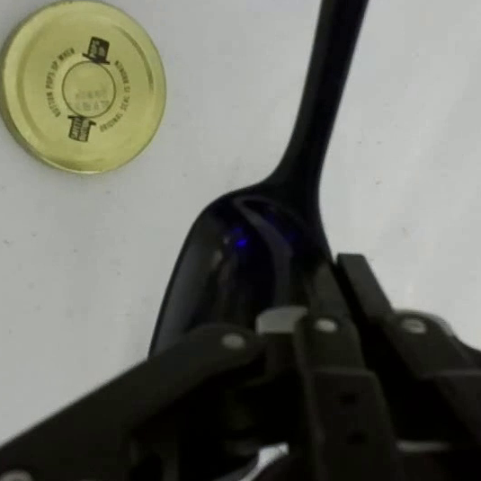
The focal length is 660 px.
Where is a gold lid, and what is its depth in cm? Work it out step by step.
Location: (79, 64)
Edge pixels: (81, 0), (81, 173)
Size in the image = 173 - 0 = 173 px
Physical size: about 6.5 cm
Distance = focal length * physical size / size in the image = 660 * 6.5 / 173 = 24.8 cm
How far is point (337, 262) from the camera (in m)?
0.162
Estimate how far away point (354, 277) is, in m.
0.151
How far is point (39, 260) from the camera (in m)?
0.263
